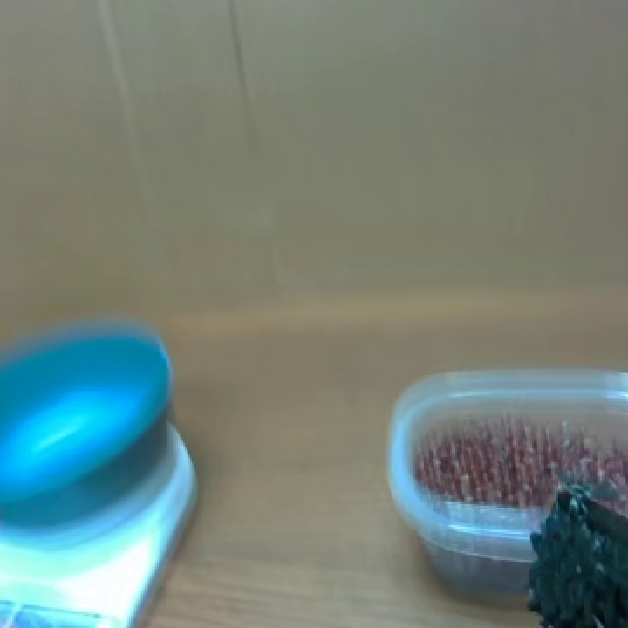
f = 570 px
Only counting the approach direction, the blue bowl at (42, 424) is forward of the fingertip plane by 28.9 centimeters.
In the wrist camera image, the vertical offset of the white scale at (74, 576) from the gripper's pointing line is 21.7 centimeters down.
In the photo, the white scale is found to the left of the gripper.
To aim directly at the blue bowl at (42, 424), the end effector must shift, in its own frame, down.
